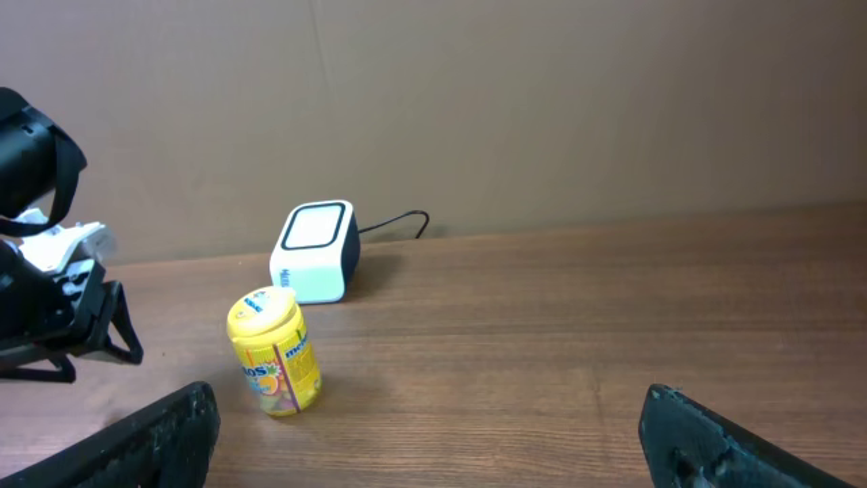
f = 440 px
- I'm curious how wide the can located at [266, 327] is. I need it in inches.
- 2.1 in
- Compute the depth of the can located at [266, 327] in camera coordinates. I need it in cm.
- 32.7 cm
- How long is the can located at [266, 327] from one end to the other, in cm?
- 10.3 cm
